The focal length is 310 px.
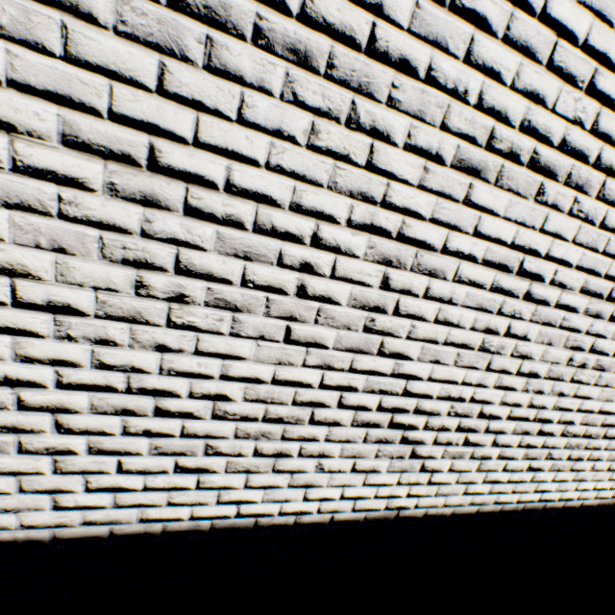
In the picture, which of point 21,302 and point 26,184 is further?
point 21,302

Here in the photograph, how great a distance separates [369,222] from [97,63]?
1.06 m

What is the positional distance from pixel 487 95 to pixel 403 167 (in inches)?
17.4

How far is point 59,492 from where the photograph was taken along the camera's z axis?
1451mm

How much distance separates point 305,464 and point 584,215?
2028mm

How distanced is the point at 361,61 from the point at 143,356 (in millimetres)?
1424

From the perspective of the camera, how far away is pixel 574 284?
1778 millimetres

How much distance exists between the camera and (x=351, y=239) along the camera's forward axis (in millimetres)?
1342

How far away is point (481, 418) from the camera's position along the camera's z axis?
2.03m

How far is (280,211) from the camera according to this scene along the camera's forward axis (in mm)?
1225

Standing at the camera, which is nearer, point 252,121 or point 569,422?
point 252,121

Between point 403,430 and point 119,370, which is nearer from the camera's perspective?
point 119,370

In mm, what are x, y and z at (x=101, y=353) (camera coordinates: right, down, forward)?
(-843, 187, 1258)

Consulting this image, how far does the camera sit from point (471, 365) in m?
1.82

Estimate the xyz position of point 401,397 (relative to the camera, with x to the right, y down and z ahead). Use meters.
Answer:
(0.54, 0.52, 1.77)

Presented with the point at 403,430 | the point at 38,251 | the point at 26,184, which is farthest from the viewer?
the point at 403,430

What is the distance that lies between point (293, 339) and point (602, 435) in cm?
280

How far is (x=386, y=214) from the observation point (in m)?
1.34

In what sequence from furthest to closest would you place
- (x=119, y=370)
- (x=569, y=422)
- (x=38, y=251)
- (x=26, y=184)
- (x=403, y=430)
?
1. (x=569, y=422)
2. (x=403, y=430)
3. (x=119, y=370)
4. (x=38, y=251)
5. (x=26, y=184)

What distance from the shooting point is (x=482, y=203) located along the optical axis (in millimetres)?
1435

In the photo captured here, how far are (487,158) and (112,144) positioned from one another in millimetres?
1482

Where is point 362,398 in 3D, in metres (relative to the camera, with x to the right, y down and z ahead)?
(0.31, 0.50, 1.70)

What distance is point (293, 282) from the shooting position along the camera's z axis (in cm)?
135
